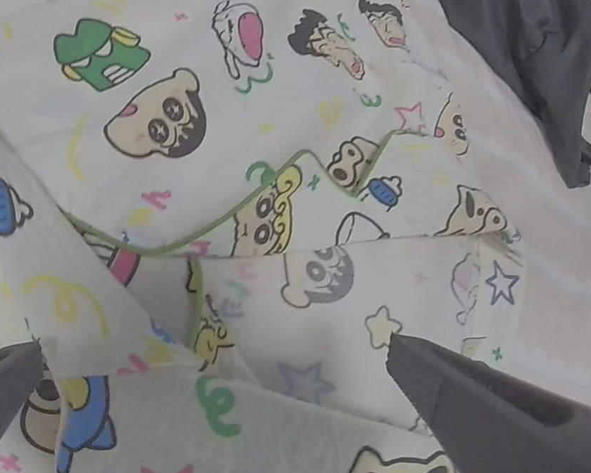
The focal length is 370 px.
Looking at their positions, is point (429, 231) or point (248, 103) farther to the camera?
point (429, 231)

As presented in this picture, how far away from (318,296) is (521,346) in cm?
16.7

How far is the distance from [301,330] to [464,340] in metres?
0.096

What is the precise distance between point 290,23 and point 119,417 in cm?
22.7

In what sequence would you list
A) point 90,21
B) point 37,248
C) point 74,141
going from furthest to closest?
point 90,21 → point 74,141 → point 37,248

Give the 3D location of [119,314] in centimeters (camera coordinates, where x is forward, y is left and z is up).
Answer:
(11.2, 5.6, -2.7)

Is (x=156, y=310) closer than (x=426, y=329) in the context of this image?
Yes

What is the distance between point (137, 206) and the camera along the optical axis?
0.138m

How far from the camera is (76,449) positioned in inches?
3.72

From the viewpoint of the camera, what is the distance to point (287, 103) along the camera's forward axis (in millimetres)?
188

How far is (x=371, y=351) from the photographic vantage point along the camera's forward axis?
0.592 feet

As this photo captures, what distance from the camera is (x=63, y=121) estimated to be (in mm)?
133

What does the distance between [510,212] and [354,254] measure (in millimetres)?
164

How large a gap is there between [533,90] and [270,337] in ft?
1.214

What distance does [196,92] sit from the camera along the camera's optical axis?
161mm

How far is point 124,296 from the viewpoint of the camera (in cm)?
11.5

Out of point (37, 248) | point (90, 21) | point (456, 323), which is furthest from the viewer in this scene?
point (456, 323)

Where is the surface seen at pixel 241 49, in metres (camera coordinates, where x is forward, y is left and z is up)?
(0.181, 0.027, 0.101)

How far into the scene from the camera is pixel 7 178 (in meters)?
0.103

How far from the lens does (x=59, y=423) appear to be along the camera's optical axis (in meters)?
0.097

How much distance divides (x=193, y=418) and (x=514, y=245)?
0.208 meters

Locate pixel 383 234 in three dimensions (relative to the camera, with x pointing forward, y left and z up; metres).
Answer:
(0.196, -0.046, 0.001)
